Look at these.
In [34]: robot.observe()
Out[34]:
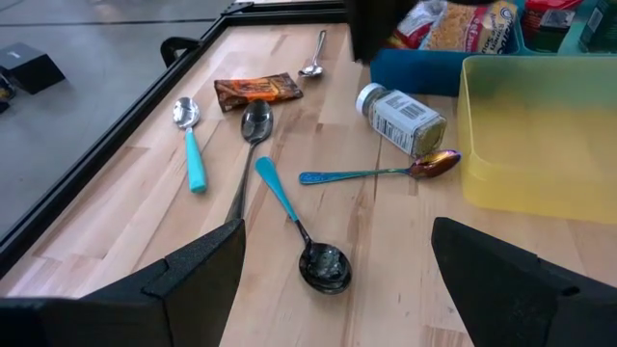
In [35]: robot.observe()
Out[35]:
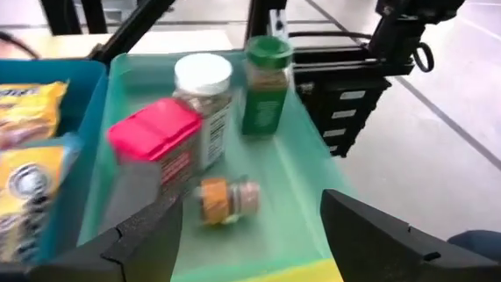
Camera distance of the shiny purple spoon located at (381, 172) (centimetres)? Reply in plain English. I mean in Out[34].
The range from the camera to the shiny purple spoon located at (381, 172) is 34.9 cm.
